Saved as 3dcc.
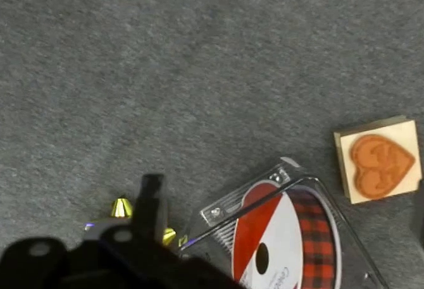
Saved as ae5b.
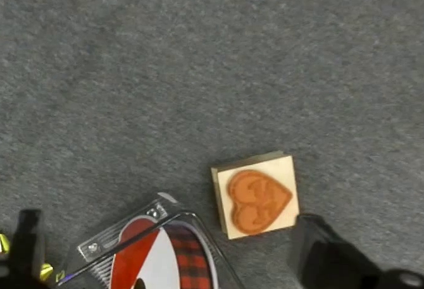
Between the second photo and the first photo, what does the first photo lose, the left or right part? right
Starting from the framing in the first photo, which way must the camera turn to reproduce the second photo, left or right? right
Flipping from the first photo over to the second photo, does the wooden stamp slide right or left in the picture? left
